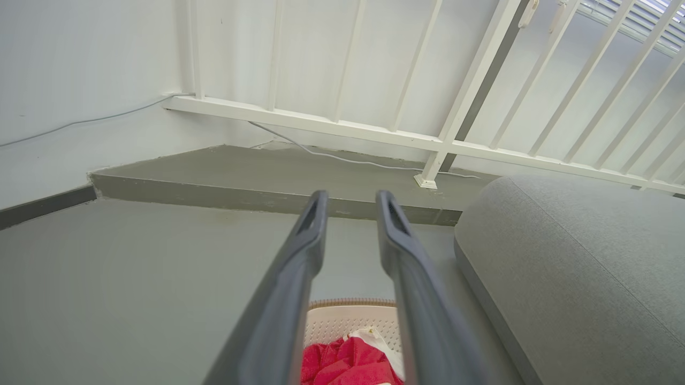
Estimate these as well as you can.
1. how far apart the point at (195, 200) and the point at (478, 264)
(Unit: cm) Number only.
73.1
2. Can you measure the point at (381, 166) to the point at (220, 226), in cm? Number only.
58.5
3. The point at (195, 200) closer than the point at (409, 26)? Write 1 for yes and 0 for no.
1
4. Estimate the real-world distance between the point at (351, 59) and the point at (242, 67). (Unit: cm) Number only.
34.9
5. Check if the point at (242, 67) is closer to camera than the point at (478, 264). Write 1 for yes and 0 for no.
0
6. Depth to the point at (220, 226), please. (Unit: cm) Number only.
67.0
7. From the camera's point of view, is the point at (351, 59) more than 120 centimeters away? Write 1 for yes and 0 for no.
0
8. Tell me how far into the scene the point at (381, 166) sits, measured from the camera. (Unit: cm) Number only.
98.0
